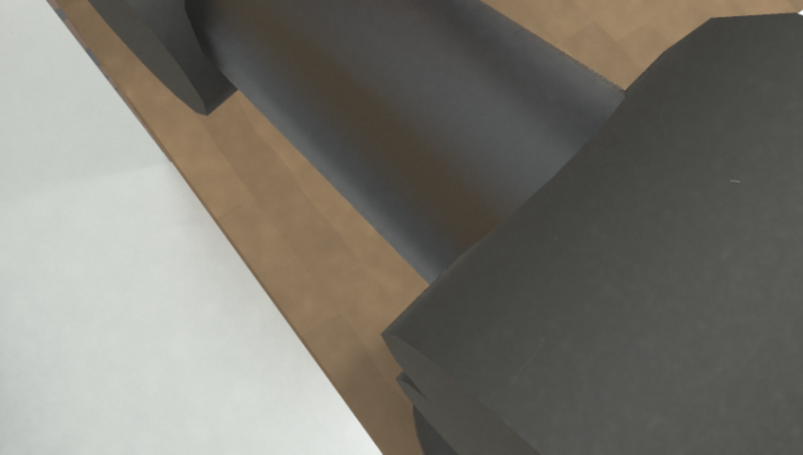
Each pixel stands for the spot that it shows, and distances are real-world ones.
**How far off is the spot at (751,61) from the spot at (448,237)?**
approximately 8.0 centimetres

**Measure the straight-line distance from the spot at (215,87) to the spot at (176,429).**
approximately 82.5 centimetres

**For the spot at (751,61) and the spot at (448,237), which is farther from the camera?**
the spot at (448,237)

